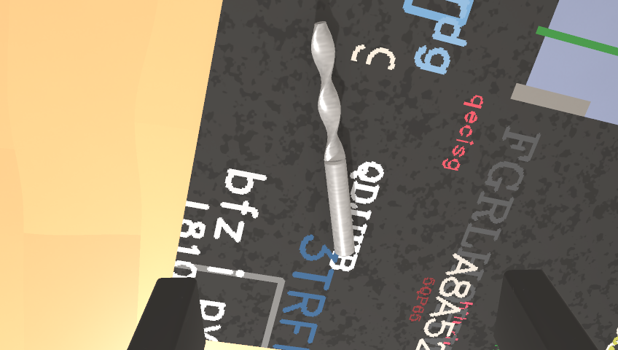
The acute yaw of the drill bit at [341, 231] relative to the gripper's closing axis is 85°.
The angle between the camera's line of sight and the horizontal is 68°.
